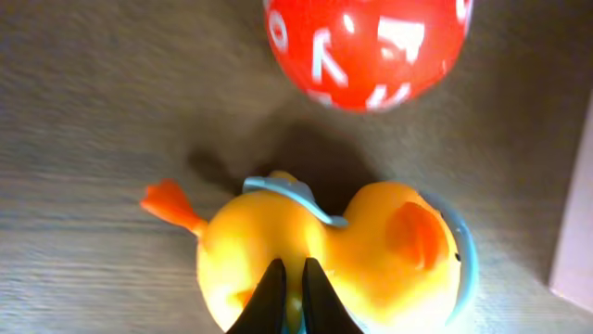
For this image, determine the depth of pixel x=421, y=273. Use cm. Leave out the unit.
9.5

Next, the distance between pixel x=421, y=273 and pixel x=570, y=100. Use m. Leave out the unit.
0.150

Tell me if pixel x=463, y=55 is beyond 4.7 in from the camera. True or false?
true

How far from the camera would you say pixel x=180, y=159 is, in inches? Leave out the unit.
5.1

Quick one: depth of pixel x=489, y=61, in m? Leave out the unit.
0.153

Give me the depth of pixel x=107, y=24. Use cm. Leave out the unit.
11.9

